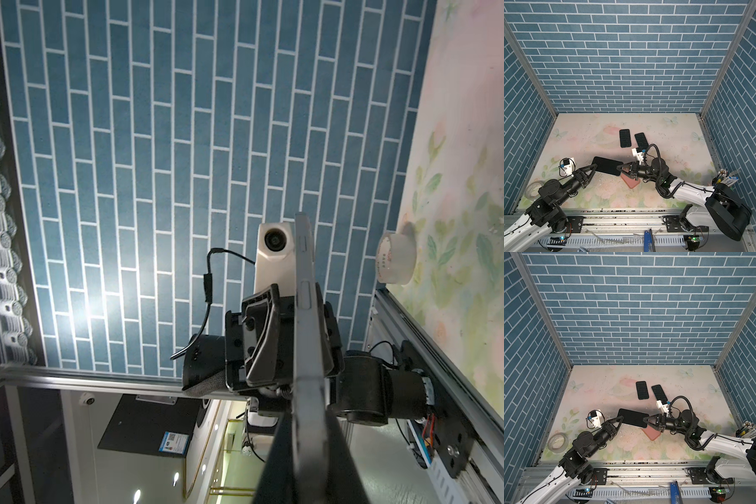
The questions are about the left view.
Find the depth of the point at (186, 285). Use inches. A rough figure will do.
Close to 28in.
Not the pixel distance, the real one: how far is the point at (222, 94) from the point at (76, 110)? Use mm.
They're about 298mm apart.
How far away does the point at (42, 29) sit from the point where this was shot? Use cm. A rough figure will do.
Close to 65cm.
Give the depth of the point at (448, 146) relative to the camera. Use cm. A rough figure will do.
It's 39cm away.
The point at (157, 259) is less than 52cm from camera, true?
no
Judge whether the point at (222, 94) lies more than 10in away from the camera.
yes
